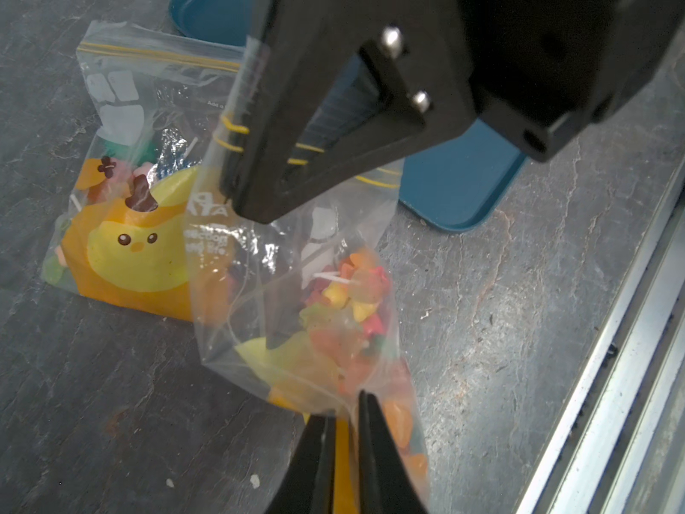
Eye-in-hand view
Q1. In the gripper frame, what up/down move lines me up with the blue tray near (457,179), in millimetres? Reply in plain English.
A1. In the end effector's frame, the vertical correction needed to align with the blue tray near (457,179) is 24 mm up.

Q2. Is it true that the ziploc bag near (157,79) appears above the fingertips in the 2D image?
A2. Yep.

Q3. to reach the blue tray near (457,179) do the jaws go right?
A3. yep

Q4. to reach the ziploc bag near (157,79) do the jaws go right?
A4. nope

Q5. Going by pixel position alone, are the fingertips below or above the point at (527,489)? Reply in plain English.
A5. In the image, the fingertips are above the point at (527,489).

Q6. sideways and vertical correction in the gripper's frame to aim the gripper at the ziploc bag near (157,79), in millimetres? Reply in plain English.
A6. In the tool frame, pointing the fingers straight at the ziploc bag near (157,79) calls for a shift of 144 mm to the left and 97 mm up.

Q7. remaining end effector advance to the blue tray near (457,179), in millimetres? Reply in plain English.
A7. For the fingertips to be even with the blue tray near (457,179), the arm must advance 193 mm.

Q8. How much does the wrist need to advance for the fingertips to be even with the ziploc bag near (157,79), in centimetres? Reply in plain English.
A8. The forward distance from the fingertips along the gripper's axis to the ziploc bag near (157,79) is 18.8 cm.

